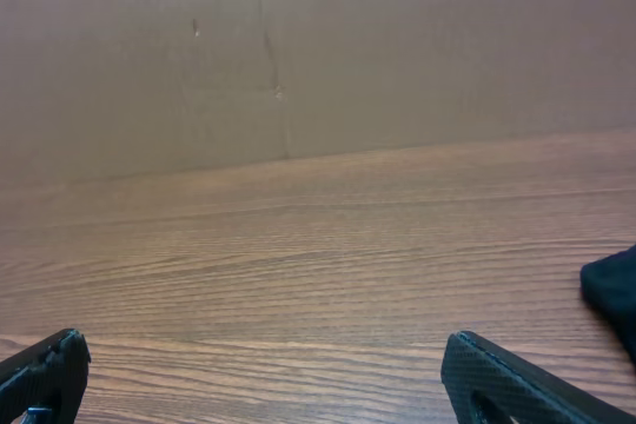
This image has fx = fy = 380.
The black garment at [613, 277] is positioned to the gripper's right.
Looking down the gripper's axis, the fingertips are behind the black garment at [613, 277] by 16cm.
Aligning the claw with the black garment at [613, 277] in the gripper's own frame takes 25cm right and 9cm down.
